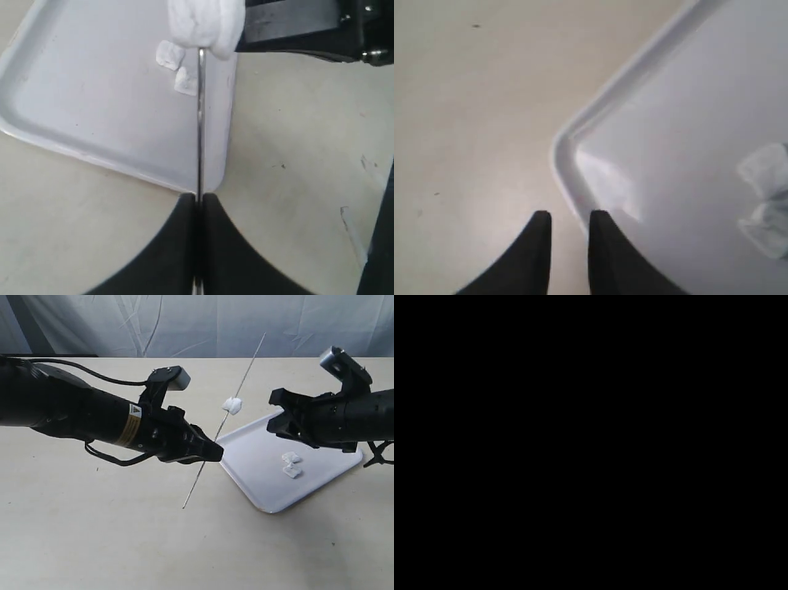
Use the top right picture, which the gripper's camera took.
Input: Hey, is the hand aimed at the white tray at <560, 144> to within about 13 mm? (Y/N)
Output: N
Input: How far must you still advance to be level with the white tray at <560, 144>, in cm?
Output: 16.6 cm
